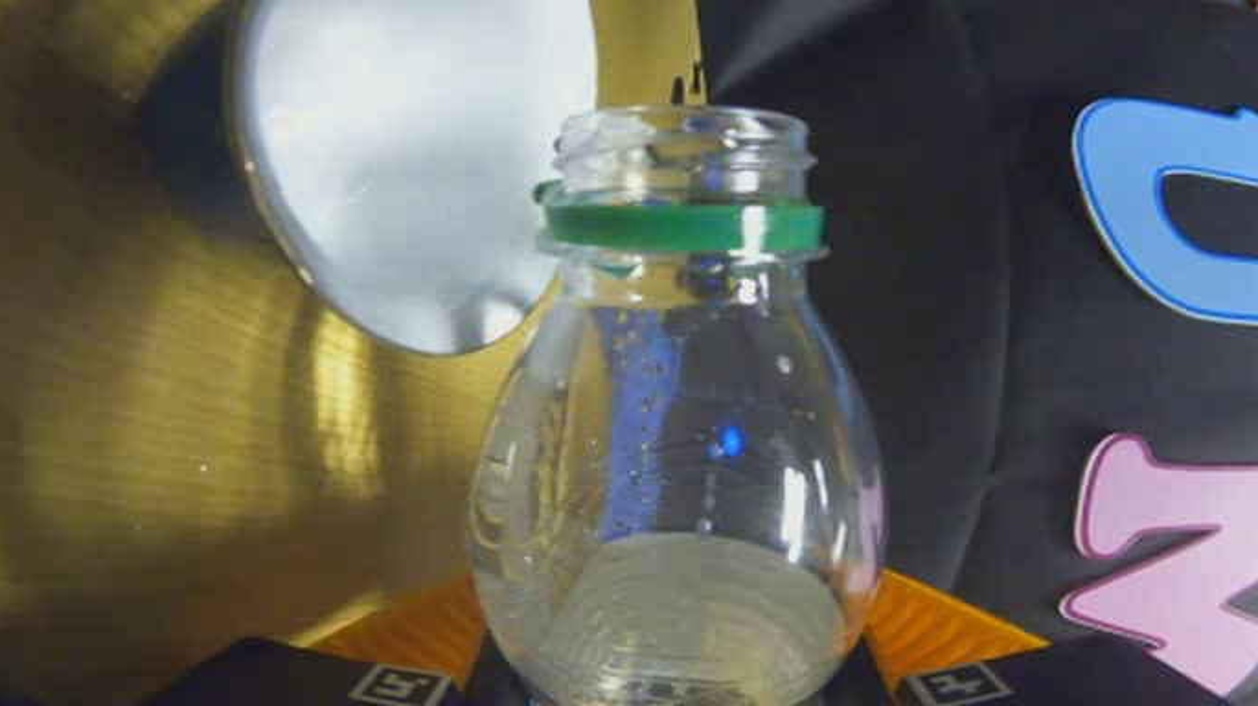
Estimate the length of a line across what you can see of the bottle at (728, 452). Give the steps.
True size: about 6.0 cm
Endpoints: (482, 452), (876, 452)
Apparent size = 876 - 482 = 394 px
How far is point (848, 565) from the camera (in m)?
0.086
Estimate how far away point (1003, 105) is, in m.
0.491
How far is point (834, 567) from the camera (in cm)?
8.4
